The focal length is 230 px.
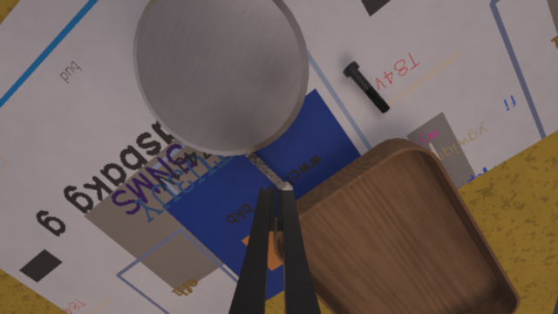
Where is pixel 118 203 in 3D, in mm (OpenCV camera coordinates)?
(-119, 35, 170)

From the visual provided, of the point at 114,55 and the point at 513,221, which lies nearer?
the point at 114,55

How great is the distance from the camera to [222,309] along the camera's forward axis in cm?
20.7

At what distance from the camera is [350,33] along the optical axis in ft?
0.44

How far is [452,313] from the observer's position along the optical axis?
0.21m

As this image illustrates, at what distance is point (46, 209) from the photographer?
0.560ft

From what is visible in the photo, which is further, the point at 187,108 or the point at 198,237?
the point at 198,237

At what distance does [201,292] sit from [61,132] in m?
0.16

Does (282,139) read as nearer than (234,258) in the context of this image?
Yes

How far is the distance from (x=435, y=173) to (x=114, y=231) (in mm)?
239

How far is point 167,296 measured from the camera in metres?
0.20

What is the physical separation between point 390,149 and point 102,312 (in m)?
0.28

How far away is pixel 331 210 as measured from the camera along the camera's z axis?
0.560 ft

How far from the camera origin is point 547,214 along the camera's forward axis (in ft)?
0.59

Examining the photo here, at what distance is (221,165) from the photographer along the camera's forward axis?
0.528ft

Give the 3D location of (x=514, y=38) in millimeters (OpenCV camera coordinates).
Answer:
(141, -70, 137)

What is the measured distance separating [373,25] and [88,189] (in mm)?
219

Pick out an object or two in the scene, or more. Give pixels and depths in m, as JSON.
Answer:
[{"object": "bolt", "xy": [268, 172], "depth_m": 0.156}, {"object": "can", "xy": [221, 71], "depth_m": 0.108}, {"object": "tray", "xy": [398, 240], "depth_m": 0.180}]
